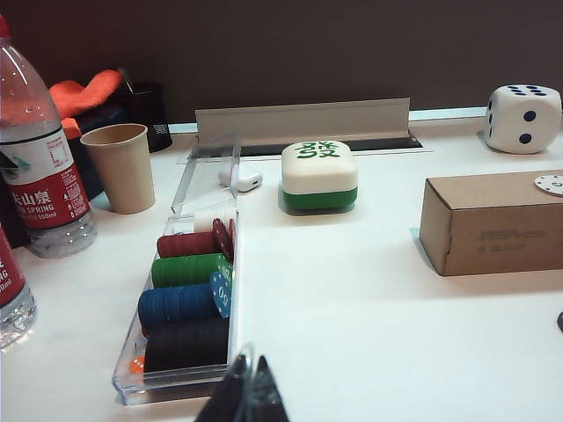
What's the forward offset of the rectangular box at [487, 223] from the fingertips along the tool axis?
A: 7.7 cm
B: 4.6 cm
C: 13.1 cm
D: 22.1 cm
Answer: D
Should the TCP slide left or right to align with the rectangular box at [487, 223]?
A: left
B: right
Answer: B
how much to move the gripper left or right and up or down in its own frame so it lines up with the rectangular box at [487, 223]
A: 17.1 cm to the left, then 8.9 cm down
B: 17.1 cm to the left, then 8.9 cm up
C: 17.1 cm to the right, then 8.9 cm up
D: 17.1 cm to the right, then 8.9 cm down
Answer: D
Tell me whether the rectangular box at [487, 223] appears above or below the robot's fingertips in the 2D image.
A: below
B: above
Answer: B
